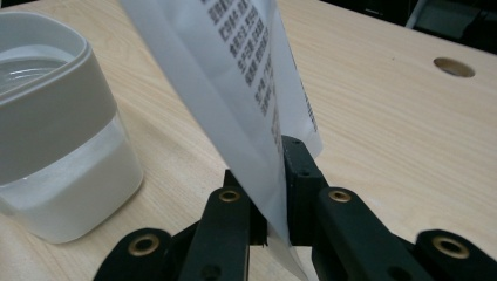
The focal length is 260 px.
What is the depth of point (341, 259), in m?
0.06
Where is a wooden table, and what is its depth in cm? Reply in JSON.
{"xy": [399, 135], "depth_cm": 23.7}
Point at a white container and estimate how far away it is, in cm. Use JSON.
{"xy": [55, 141], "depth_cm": 10.8}
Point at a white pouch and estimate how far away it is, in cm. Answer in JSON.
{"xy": [235, 76], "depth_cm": 5.7}
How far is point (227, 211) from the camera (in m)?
0.07
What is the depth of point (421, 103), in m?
0.27
